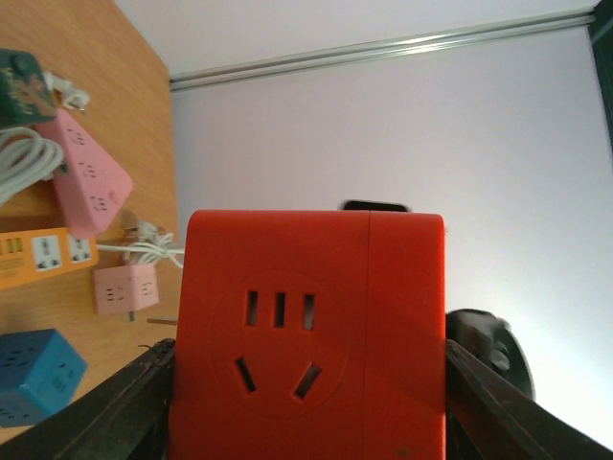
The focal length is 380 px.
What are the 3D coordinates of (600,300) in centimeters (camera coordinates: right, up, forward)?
(59.7, -14.7, 74.7)

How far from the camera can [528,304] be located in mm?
758

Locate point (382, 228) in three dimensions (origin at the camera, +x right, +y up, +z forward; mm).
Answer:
(17, 0, 79)

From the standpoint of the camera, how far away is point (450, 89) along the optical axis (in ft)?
2.726

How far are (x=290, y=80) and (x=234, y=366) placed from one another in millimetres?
867

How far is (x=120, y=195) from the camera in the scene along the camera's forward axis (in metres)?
0.479

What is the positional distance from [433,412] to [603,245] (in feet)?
2.975

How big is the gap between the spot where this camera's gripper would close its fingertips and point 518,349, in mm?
211

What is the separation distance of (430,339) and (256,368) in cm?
3.6

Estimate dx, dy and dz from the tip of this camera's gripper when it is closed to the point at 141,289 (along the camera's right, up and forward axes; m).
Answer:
(-0.213, -0.048, 0.394)

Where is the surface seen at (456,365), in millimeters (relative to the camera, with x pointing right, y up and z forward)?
(30, -27, 72)

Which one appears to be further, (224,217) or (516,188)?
(516,188)

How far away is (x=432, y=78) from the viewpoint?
83.7 centimetres

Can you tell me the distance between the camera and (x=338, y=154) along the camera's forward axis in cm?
83.0

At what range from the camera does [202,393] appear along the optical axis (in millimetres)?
78

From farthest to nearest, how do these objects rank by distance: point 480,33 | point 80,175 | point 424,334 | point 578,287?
point 480,33
point 578,287
point 80,175
point 424,334

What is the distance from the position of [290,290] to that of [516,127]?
895 mm

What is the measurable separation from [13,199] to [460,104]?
2.687 ft

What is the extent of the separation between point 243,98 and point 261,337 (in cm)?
86.0

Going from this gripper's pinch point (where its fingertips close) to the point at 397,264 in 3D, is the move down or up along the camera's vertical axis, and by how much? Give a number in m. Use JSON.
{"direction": "up", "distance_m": 0.026}

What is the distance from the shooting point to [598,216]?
77.0cm

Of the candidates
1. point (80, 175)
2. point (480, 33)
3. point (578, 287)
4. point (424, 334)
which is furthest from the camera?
point (480, 33)

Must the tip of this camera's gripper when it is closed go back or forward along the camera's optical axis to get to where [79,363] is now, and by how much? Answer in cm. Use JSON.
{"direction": "forward", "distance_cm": 26.3}

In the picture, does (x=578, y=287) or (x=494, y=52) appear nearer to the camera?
(x=578, y=287)

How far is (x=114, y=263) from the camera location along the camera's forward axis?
21.06 inches

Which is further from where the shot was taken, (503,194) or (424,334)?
(503,194)

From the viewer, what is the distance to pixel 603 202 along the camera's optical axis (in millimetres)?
772
